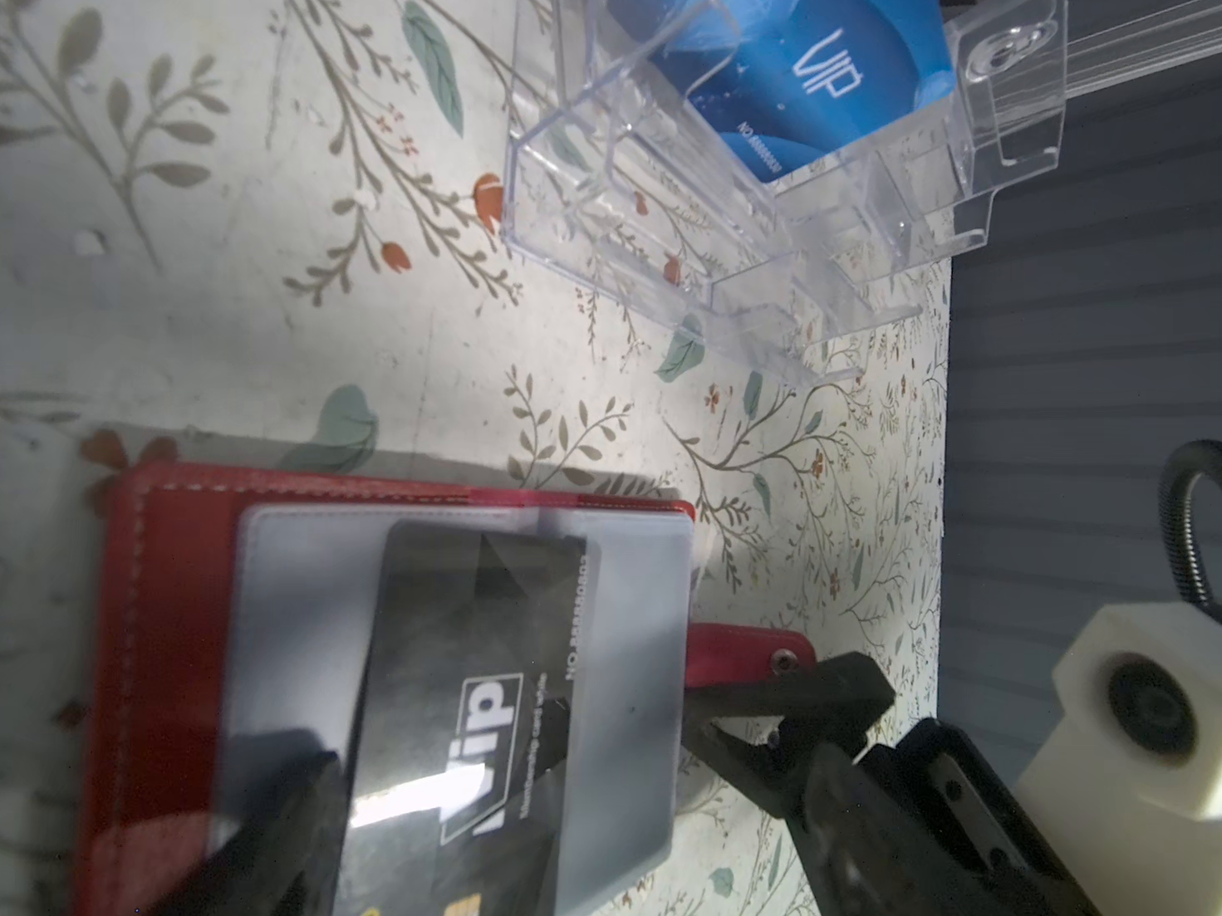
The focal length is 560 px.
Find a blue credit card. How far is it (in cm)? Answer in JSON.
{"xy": [818, 51], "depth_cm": 13.4}
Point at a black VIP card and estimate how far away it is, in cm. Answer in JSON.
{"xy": [453, 836], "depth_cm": 10.4}
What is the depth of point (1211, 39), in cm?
52.8
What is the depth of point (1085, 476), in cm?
58.1
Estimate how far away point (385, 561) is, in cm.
9.4
